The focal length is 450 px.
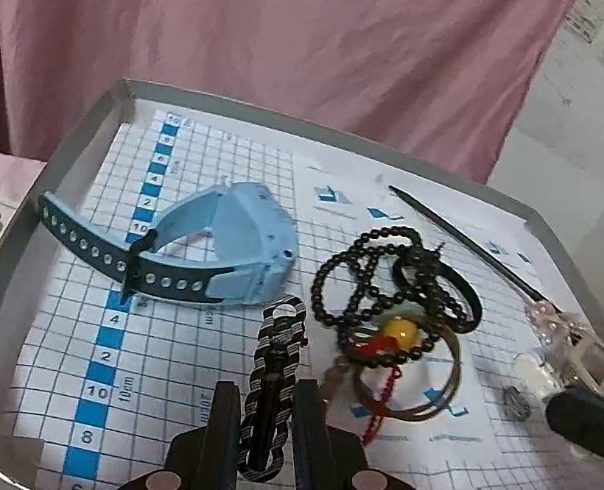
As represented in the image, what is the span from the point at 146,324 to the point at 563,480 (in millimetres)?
215

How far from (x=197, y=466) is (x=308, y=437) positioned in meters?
0.024

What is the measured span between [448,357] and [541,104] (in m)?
0.816

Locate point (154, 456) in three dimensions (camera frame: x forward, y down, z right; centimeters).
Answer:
(12.3, 6.5, -4.5)

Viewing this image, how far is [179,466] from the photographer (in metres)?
0.081

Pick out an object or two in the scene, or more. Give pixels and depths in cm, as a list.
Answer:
- striped clip [275, 374]: 12.4 cm
- black beads [368, 263]: 24.3 cm

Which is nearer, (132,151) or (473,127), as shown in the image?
(132,151)

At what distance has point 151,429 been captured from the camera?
0.131 meters

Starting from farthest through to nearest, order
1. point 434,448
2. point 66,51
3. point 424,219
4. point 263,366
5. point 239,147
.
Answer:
point 66,51 > point 424,219 > point 239,147 > point 434,448 > point 263,366

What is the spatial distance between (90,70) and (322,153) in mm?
565

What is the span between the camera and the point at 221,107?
0.268 meters

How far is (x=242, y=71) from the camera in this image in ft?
2.270

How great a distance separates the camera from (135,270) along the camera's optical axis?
5.80 inches

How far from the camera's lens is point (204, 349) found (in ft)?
0.545

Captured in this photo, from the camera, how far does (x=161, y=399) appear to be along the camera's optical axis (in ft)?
0.468

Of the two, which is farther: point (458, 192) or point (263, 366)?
point (458, 192)

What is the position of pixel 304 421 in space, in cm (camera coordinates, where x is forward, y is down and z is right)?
(9.6, 4.0, 0.1)

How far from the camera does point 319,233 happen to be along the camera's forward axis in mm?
249
